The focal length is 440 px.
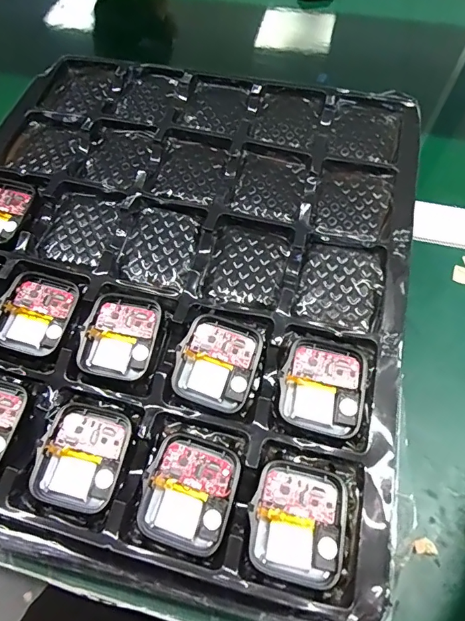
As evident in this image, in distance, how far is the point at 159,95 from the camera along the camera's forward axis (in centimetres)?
29.9

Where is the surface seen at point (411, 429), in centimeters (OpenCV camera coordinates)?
(11.8, 7.8, 30.4)

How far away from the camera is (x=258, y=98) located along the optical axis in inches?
11.55

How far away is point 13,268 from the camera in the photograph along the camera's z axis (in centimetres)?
23.3

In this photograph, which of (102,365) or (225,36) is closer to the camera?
(102,365)

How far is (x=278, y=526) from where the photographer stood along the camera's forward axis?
190mm

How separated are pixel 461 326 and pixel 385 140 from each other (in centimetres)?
15.4

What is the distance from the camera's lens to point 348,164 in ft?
0.89

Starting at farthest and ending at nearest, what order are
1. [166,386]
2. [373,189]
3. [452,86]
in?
[452,86] → [373,189] → [166,386]

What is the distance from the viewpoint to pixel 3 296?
22.3cm

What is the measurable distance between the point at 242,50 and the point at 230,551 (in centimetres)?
124.8

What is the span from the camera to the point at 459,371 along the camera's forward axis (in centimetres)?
32.5

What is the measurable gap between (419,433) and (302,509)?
147 millimetres

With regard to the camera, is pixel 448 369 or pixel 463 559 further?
pixel 448 369

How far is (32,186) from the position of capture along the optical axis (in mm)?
259

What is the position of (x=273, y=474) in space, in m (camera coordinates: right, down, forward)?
(0.017, 0.070, 0.196)

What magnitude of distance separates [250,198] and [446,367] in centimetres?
18.9

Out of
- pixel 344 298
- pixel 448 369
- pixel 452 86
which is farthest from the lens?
pixel 452 86

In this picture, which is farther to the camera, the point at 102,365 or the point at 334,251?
the point at 334,251

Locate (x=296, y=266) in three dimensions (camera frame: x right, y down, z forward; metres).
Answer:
(0.035, -0.024, 0.240)

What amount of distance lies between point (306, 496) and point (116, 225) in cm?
17.1

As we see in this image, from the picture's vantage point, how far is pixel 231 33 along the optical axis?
106.4cm

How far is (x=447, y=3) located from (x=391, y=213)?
558 mm
